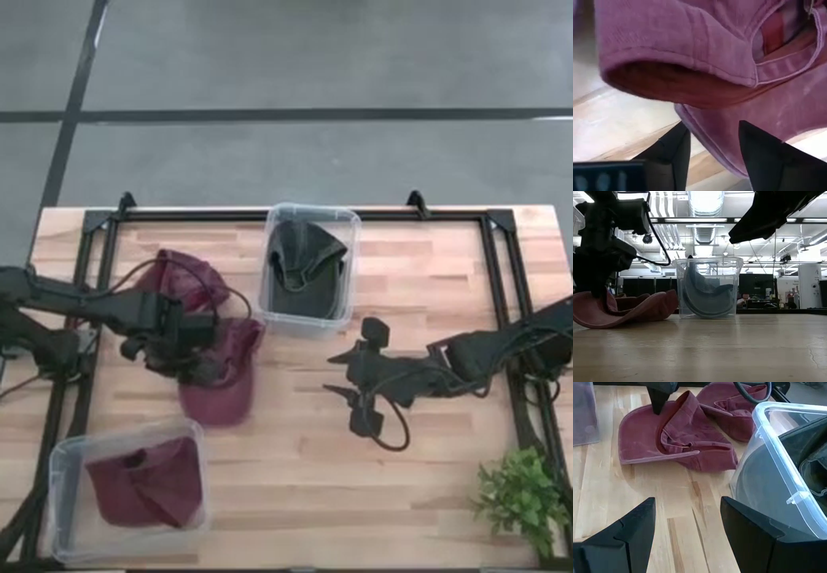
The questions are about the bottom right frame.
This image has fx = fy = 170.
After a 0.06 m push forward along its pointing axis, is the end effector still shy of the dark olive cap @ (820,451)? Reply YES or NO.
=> YES.
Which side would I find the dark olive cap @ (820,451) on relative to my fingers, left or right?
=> Right.
